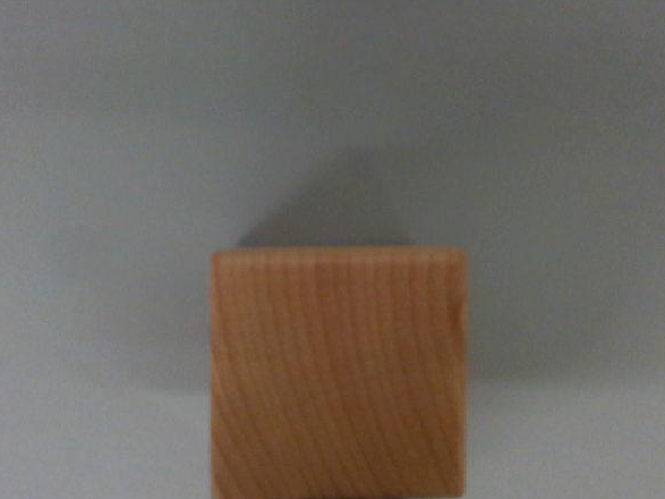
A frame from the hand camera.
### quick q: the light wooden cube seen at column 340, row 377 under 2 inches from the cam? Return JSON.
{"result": false}

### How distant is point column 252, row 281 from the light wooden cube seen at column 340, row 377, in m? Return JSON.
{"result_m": 0.022}

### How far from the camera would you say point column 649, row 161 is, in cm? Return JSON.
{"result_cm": 16.2}

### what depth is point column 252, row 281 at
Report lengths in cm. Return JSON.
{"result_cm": 11.7}

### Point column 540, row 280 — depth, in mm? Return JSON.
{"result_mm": 161}

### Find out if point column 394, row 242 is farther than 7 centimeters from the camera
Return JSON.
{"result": true}

